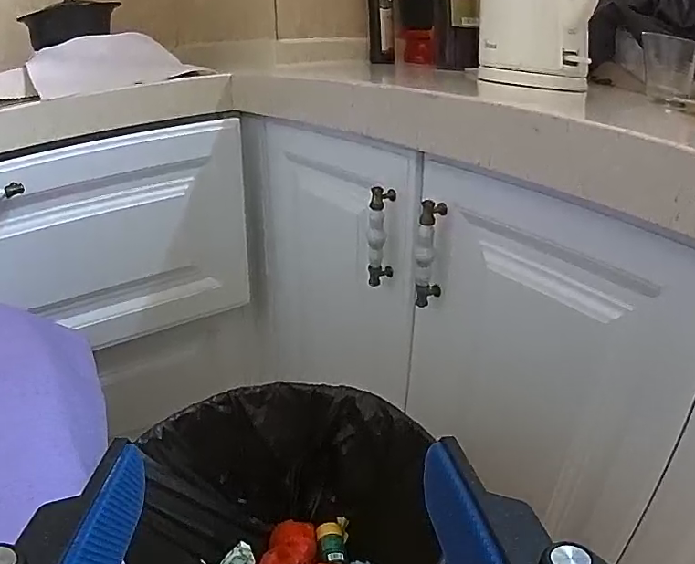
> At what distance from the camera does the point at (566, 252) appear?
468mm or so.
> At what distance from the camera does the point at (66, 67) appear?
766mm or so.
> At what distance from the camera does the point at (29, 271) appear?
690mm or so.
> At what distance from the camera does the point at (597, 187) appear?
395mm or so.
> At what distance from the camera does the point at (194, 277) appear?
864mm or so.
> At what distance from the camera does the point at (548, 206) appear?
469mm or so.
